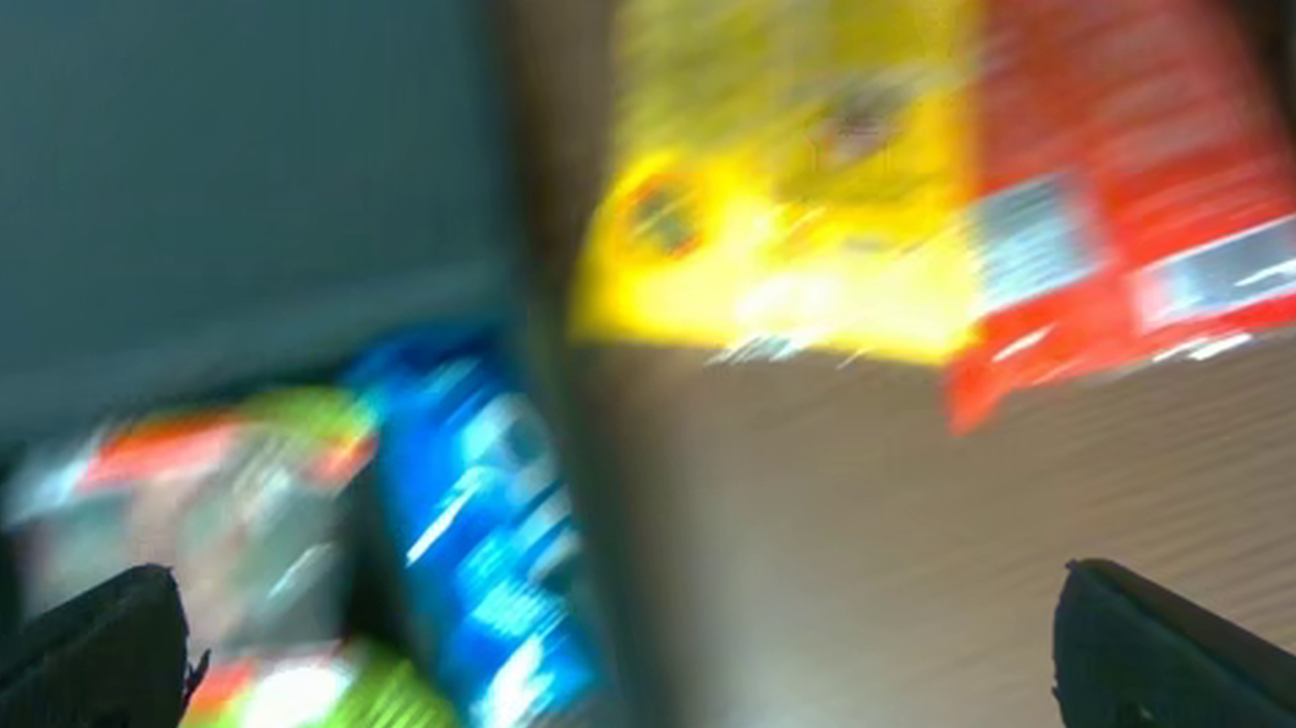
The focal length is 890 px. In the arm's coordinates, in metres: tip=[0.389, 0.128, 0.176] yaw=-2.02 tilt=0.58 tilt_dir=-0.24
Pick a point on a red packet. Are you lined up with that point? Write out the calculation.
Red packet: pixel (1124, 152)
Spot straight below the gripper: (688, 503)
Offset right in the picture ≈ 0.119 m
Offset up in the picture ≈ 0.098 m
Picture right, in the arm's axes = (cos(yaw), sin(yaw)) = (cos(-2.02), sin(-2.02)) = (-0.434, -0.901)
Picture up, in the arm's axes = (-sin(yaw), cos(yaw)) = (0.901, -0.434)
Move = offset right × picture right + offset up × picture up = 0.119 × (-0.434, -0.901) + 0.098 × (0.901, -0.434) = (0.037, -0.150) m
New position = tip + move = (0.389, 0.128) + (0.037, -0.150) = (0.426, -0.022) m
Length of the move = √(0.037² + (-0.150)²) = 0.154 m
Lined up (within 0.02 m)? 0.154 ≥ 0.02, so no
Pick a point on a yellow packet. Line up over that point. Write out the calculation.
Yellow packet: pixel (808, 97)
Spot straight below the gripper: (688, 503)
Offset right in the picture ≈ 0.035 m
Offset up in the picture ≈ 0.114 m
Picture right, in the arm's axes = (cos(yaw), sin(yaw)) = (cos(-2.02), sin(-2.02)) = (-0.434, -0.901)
Picture up, in the arm's axes = (-sin(yaw), cos(yaw)) = (0.901, -0.434)
Move = offset right × picture right + offset up × picture up = 0.035 × (-0.434, -0.901) + 0.114 × (0.901, -0.434) = (0.088, -0.081) m
New position = tip + move = (0.389, 0.128) + (0.088, -0.081) = (0.477, 0.047) m
Length of the move = √(0.088² + (-0.081)²) = 0.120 m
Lined up before moving (within 0.02 m)? 0.120 ≥ 0.02, so no
